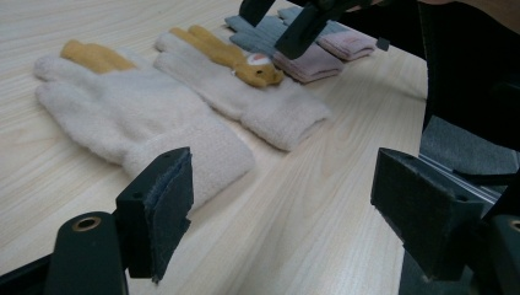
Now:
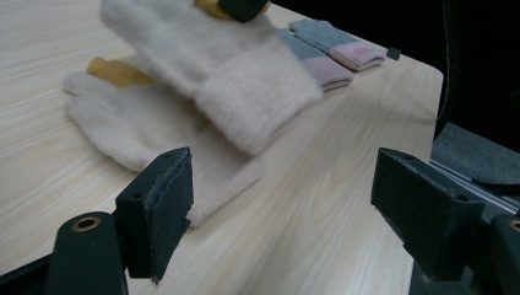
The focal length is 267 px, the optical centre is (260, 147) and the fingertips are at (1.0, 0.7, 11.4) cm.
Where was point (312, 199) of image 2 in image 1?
[302, 191]
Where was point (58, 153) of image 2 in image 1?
[28, 143]
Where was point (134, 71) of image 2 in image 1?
[113, 56]
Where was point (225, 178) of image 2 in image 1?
[211, 170]
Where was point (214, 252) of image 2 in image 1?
[200, 248]
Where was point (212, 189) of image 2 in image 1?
[198, 182]
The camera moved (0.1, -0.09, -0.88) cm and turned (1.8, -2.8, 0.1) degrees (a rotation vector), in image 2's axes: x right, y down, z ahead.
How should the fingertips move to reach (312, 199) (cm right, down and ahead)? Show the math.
In image 1: (302, 191)
Lens distortion: small
Without the rotation = (302, 191) rotated by (-1.8, 2.8, -0.1) degrees = (316, 200)
Shift in x = 316 − 312 = 4 px, too small to triangulate
Estimated depth ≈ 20.0 cm
Right of the camera = (x − centre x) × depth ÷ focal length = (312 − 260) × 20.0 ÷ 267 = 3.9 cm
Down from the camera = (y − centre y) × depth ÷ focal length = (199 − 147) × 20.0 ÷ 267 = 3.9 cm
From the fingertips = (right, down, depth) − fingertips = (3.9, 3.9, 20.0) − (1.0, 0.7, 11.4) = (2.9, 3.2, 8.6) cm
Between the fingers? no
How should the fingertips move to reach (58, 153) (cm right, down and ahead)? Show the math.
In image 1: (28, 143)
Lens distortion: small
Without the rotation = (28, 143) rotated by (-1.8, 2.8, -0.1) degrees = (50, 152)
Shift in x = 50 − 58 = -8 px, too small to triangulate
Estimated depth ≈ 18.8 cm
Right of the camera ≈ -14.4 cm
Down from the camera ≈ 0.4 cm
From the fingertips = (right, down, depth) − fingertips = (-14.4, 0.4, 18.8) − (1.0, 0.7, 11.4) = (-15.4, -0.3, 7.4) cm
Between the fingers? no
